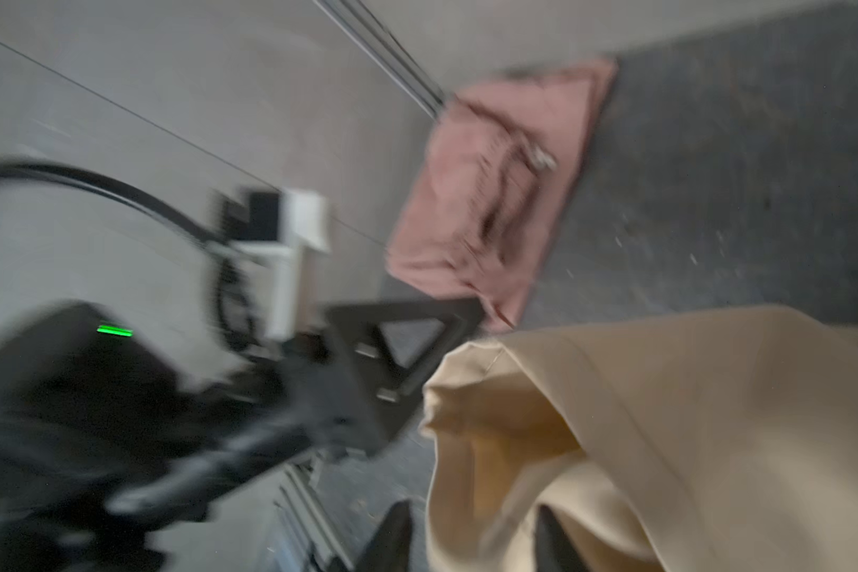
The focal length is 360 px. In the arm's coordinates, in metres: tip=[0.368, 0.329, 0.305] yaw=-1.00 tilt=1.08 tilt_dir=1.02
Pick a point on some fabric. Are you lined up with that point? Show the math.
Fabric: pixel (473, 232)
Going straight down, the gripper lands at: (688, 504)
Gap right in the image ~ -0.173 m
Gap up in the image ~ 0.307 m
Image right, in the arm's axes = (cos(yaw), sin(yaw)) = (cos(-1.00), sin(-1.00)) = (0.540, -0.841)
Image up, in the arm's axes = (-sin(yaw), cos(yaw)) = (0.841, 0.540)
Move = gap right * image right + gap up * image up = -0.173 * (0.540, -0.841) + 0.307 * (0.841, 0.540) = (0.165, 0.311) m
New position = tip + move = (0.368, 0.329) + (0.165, 0.311) = (0.533, 0.640) m
Length of the move = sqrt(0.165**2 + 0.311**2) = 0.352 m
Lined up (within 0.02 m)? 0.352 >= 0.02, so no
